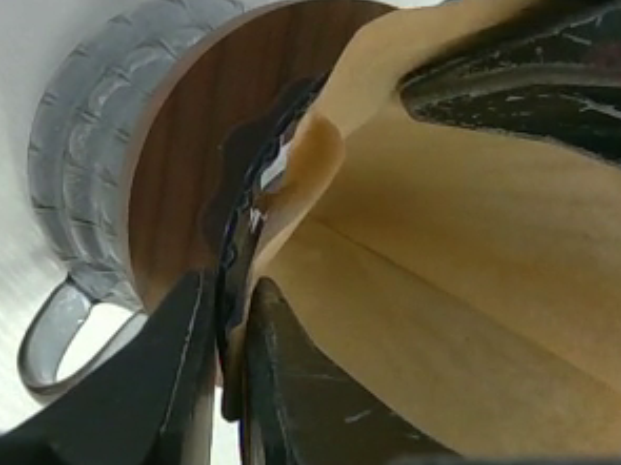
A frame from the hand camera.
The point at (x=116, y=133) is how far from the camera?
23.2 cm
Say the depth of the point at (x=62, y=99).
25.5 cm
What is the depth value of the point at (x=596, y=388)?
16.9 cm
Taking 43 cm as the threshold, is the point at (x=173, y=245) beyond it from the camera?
no
